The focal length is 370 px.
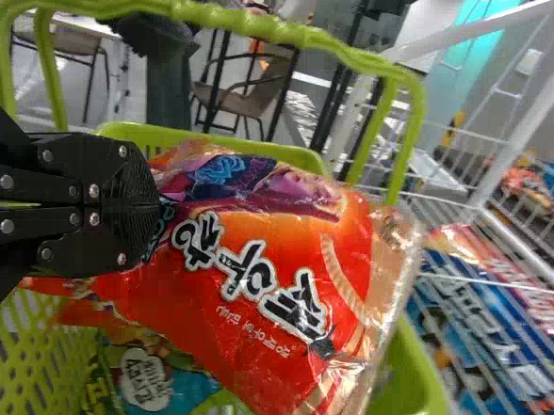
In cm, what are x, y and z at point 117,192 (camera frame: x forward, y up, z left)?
(14.0, 0.6, 6.0)

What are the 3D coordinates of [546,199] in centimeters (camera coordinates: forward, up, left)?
(110.4, 2.3, -82.0)

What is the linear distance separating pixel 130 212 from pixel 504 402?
0.382 metres

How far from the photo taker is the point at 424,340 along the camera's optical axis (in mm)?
425

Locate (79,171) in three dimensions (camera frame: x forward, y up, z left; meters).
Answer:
(0.121, 0.012, 0.064)

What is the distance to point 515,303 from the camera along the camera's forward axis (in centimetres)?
39.3

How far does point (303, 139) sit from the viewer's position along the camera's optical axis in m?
3.282

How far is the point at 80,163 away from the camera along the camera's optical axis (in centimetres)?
12.2

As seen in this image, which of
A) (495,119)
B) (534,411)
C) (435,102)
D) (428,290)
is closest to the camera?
(534,411)

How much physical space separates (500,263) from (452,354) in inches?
5.04

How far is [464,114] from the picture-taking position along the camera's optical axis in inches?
86.31

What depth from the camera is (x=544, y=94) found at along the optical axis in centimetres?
45.9

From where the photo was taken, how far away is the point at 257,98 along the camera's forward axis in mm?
2209

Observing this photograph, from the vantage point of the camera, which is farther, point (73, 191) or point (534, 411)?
point (534, 411)

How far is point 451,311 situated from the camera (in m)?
0.415

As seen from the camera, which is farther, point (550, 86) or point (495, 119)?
point (495, 119)

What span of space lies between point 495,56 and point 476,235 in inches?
76.27

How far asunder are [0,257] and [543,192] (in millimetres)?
1406

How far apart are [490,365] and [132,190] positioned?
0.383 m

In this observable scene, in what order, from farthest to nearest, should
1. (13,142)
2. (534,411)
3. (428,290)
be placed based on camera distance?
(428,290) → (534,411) → (13,142)

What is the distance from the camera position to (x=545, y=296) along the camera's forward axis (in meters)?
0.402

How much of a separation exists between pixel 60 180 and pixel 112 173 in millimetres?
24

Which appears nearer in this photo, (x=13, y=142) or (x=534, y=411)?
(x=13, y=142)
